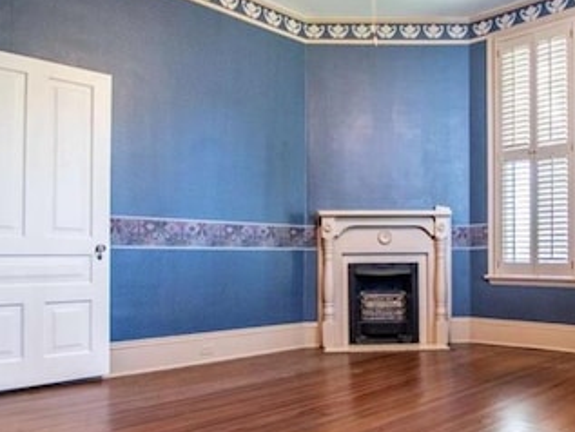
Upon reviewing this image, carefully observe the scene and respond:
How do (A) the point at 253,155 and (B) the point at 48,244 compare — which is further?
(A) the point at 253,155

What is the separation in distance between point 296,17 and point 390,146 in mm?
1520

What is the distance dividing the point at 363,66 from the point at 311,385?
3153 mm

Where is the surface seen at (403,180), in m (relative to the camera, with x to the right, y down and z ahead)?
(1.15, -0.34, 4.93)

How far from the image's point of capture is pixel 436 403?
2.79 m

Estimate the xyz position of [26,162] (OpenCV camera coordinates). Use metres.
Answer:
(-1.62, -0.32, 3.69)

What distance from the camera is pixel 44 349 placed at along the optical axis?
364 centimetres

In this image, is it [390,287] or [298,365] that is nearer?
[298,365]

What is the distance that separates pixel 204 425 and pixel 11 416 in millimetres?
1084

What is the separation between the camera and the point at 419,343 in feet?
15.1

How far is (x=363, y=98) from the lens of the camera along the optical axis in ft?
16.6

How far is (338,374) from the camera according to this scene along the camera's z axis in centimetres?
367

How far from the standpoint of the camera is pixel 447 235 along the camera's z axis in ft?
15.3

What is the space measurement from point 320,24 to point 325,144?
1176 mm

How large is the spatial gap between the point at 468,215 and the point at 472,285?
27.4 inches

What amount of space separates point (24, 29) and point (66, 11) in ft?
1.04

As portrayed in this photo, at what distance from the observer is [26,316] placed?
361 cm

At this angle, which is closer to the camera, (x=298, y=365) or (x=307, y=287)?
(x=298, y=365)

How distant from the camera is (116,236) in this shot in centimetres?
408

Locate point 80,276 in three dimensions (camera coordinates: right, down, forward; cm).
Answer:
(-136, 43, 380)

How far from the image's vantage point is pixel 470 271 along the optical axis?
15.8 ft
